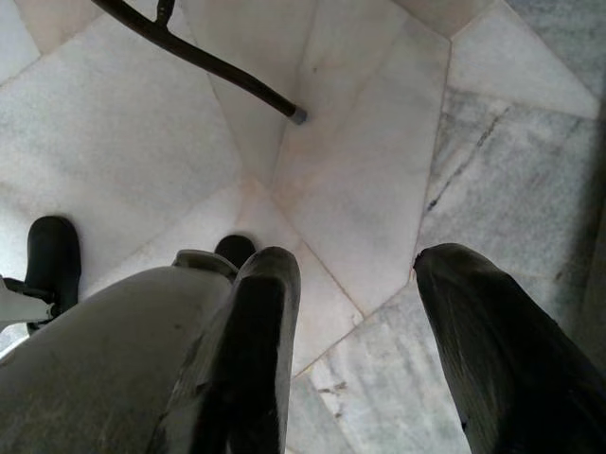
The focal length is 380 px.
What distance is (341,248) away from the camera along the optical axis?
24.64 inches

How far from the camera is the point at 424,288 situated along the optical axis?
0.096 meters

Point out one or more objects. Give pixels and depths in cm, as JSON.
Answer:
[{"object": "pale tiled floor", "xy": [361, 142], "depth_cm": 62.5}]

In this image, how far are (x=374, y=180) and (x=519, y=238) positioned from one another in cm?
27.6

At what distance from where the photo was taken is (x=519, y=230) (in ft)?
2.156

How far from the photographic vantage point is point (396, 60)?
24.73 inches

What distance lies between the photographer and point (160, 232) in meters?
0.602

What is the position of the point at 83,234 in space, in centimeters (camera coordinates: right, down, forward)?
(-34.1, 2.0, 59.2)

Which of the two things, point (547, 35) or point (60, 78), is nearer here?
point (60, 78)

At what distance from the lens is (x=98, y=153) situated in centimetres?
59.3

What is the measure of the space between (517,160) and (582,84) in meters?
0.177

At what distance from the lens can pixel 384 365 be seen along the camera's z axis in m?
0.640

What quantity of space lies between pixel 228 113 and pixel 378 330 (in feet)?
1.406

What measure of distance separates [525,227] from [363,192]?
11.58 inches

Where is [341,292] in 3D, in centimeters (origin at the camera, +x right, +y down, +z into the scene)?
(6.2, 11.7, 62.8)

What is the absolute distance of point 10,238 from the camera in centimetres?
58.3

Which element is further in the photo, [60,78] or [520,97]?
[520,97]
